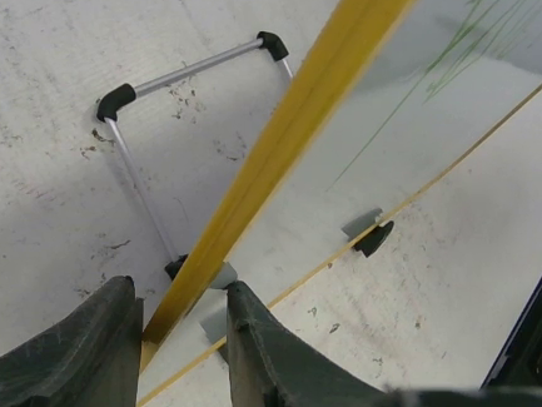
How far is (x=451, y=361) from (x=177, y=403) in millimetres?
276

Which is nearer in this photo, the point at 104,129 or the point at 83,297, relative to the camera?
the point at 83,297

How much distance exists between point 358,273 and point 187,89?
0.624 ft

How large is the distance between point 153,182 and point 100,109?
50 mm

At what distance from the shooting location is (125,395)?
11.6 centimetres

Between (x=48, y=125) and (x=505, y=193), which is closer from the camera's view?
(x=48, y=125)

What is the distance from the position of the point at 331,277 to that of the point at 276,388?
0.33 meters

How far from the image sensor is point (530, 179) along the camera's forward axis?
62.5 cm

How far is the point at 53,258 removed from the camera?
0.26 meters

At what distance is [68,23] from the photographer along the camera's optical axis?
28.7 centimetres

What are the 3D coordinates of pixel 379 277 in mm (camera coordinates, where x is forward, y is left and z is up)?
(434, -83, -58)

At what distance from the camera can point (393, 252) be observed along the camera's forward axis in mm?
450

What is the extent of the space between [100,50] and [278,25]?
5.73 inches

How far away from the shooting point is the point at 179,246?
0.31 meters

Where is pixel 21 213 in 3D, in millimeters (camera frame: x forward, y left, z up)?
(254, 123, -5)

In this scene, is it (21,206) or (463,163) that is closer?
(21,206)

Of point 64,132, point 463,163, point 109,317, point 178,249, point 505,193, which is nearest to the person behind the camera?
point 109,317

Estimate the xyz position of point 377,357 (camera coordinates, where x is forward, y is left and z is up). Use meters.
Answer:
(0.419, -0.079, -0.117)

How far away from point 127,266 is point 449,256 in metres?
0.32

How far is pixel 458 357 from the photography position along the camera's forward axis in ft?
1.60

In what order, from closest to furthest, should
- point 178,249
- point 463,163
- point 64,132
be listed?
point 64,132, point 178,249, point 463,163

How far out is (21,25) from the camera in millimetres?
269

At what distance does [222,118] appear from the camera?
349 millimetres
